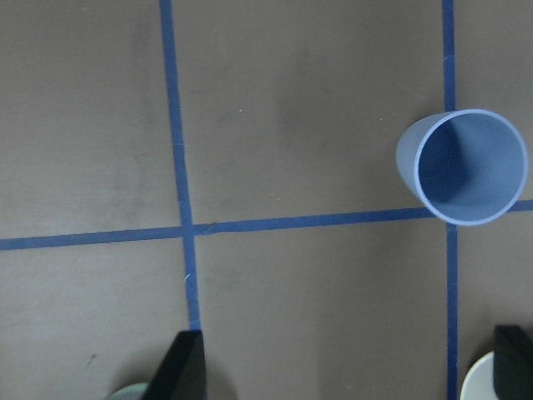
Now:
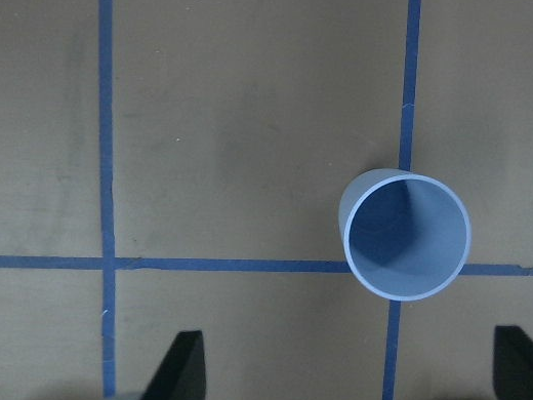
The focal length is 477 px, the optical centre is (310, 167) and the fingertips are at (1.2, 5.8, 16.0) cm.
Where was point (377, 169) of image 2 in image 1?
[428, 116]
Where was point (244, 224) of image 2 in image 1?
[308, 182]
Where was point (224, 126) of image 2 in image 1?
[282, 94]
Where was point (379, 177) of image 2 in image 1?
[439, 117]
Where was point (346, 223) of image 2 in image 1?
[414, 161]
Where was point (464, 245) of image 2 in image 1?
[523, 170]
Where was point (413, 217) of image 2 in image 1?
[464, 159]
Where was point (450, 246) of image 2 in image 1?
[508, 174]
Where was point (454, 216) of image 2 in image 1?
[510, 145]
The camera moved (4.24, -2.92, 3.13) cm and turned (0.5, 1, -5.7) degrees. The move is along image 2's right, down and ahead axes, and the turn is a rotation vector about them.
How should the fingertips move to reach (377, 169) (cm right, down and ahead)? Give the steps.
In image 1: (428, 116)
Lens distortion: small
Without the rotation = (428, 116) rotated by (-0.5, -1, 5.7) degrees = (423, 132)
Shift in x = 423 − 377 = 46 px
Pixels from centre = 423 − 310 = 113 px
Depth = (focal length × move right − pixels from centre × move ahead) / shift = (477 × 4.24 − 113 × 3.13) / 46 = (2022.48 − 353.69) / 46 = 1668.79 / 46 = 36.3 cm
Right of the camera = (x − centre x) × depth / focal length = (377 − 310) × 36.3 / 477 = 5.1 cm
Down from the camera = (y − centre y) × depth / focal length = (169 − 167) × 36.3 / 477 = 0.2 cm
From the fingertips = (right, down, depth) − fingertips = (5.1, 0.2, 36.3) − (1.2, 5.8, 16.0) = (3.9, -5.6, 20.3) cm
Would the fingertips close on that exact spot? no
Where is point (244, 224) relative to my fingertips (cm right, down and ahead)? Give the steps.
In image 1: (308, 182)
Lens distortion: small
Without the rotation = (308, 182) rotated by (-0.5, -1, 5.7) degrees = (298, 185)
Shift in x = 298 − 244 = 54 px
Pixels from centre = 298 − 310 = -12 px
Depth = (focal length × move right − pixels from centre × move ahead) / shift = (477 × 4.24 − (-12) × 3.13) / 54 = (2022.48 − (-37.56)) / 54 = 2060.04 / 54 = 38.1 cm
Right of the camera = (x − centre x) × depth / focal length = (244 − 310) × 38.1 / 477 = -5.3 cm
Down from the camera = (y − centre y) × depth / focal length = (224 − 167) × 38.1 / 477 = 4.6 cm
From the fingertips = (right, down, depth) − fingertips = (-5.3, 4.6, 38.1) − (1.2, 5.8, 16.0) = (-6.5, -1.2, 22.1) cm
Would the fingertips close on that exact spot? no
